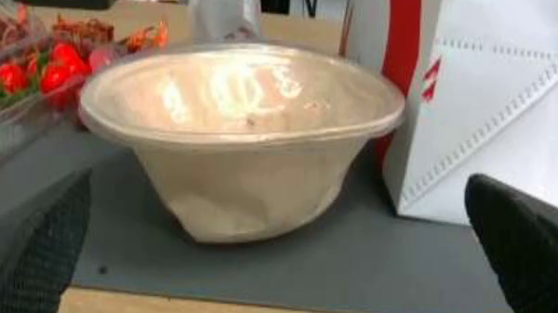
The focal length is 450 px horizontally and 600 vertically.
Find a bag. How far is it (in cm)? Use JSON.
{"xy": [517, 1], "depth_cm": 27.4}
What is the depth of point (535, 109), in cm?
29.6
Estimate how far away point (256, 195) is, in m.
0.255
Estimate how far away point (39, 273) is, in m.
0.090
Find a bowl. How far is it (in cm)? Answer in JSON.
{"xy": [254, 168], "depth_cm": 24.1}
